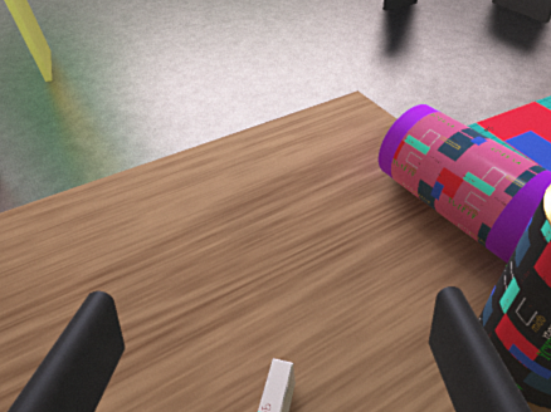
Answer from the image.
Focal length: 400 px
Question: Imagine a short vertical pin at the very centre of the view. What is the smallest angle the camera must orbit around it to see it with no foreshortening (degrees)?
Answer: 46

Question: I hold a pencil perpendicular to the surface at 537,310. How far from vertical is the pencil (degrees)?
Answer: 90

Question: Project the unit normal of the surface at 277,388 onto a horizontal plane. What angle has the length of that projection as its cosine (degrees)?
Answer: 90

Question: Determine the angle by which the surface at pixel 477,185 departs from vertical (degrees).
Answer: 42

